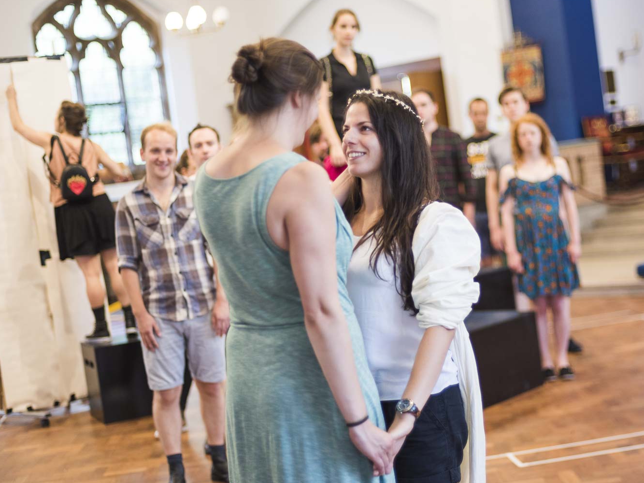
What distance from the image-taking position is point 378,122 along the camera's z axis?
6.13 feet

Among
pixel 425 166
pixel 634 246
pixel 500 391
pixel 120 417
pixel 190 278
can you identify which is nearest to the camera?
pixel 425 166

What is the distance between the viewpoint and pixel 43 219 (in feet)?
18.8

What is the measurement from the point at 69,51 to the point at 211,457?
37.5 ft

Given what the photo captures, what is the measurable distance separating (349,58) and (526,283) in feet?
5.42

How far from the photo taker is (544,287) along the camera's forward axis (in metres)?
4.68

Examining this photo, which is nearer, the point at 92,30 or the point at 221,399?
the point at 221,399

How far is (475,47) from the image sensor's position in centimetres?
1130

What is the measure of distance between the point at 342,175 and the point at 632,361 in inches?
140

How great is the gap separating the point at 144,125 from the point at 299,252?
13695mm

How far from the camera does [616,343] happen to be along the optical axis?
216 inches

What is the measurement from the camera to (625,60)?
41.9ft

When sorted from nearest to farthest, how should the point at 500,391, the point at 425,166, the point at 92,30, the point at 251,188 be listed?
1. the point at 251,188
2. the point at 425,166
3. the point at 500,391
4. the point at 92,30

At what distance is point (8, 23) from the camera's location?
12535 mm

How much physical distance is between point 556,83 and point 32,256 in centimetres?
774

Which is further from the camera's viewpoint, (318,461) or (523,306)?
(523,306)

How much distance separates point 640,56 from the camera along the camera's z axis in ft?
43.2

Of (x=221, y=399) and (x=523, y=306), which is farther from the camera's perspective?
(x=523, y=306)

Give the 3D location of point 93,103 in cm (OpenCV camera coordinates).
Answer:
(-388, -234, 1421)

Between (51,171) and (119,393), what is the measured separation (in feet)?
4.95

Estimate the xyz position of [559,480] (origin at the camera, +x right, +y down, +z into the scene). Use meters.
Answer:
(0.96, 0.96, 3.27)

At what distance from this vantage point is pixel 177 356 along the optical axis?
3632mm

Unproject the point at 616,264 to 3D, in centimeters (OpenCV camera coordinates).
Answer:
(320, 26, 875)
